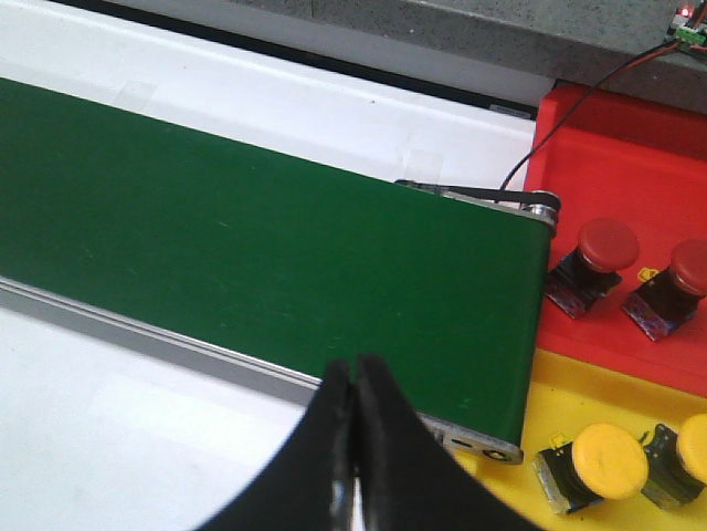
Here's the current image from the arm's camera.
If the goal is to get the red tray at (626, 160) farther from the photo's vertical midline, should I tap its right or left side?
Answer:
Left.
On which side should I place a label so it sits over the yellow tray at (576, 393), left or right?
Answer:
Right.
